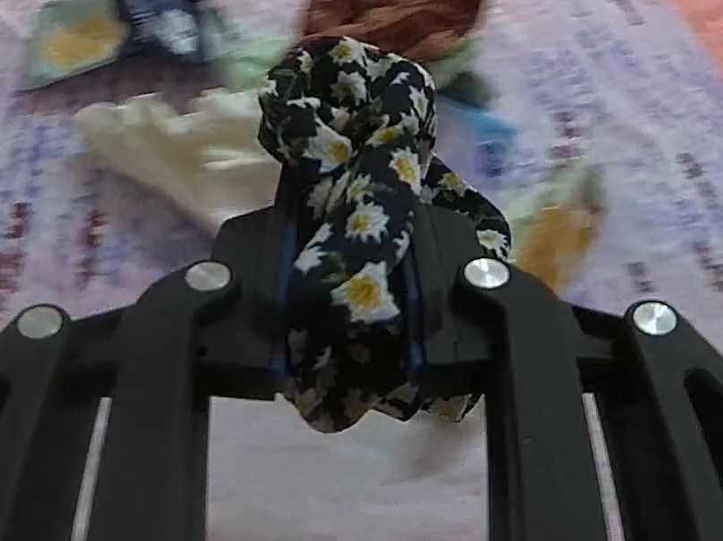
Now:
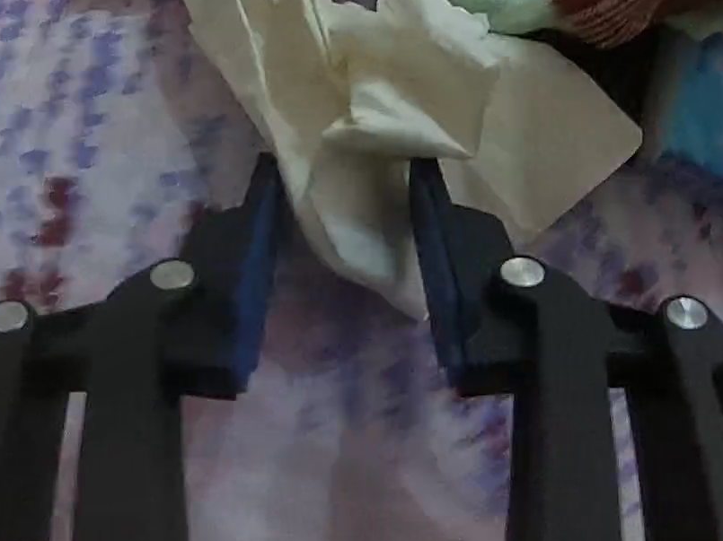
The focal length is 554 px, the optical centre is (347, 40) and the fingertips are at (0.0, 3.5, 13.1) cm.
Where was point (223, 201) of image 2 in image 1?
[110, 211]
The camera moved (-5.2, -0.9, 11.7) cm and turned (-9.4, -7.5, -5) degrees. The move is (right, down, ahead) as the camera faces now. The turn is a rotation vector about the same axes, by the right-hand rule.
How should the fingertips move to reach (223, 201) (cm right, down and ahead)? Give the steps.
Same point in image 1: (110, 211)
Lens distortion: too large to triangulate
Depth ≈ 12.5 cm
Right of the camera ≈ -2.9 cm
Down from the camera ≈ 3.8 cm
Offset = (right, down, depth) - fingertips = (-2.9, 3.8, 12.5) - (0.0, 3.5, 13.1) = (-2.9, 0.3, -0.6) cm
Between the fingers? maybe
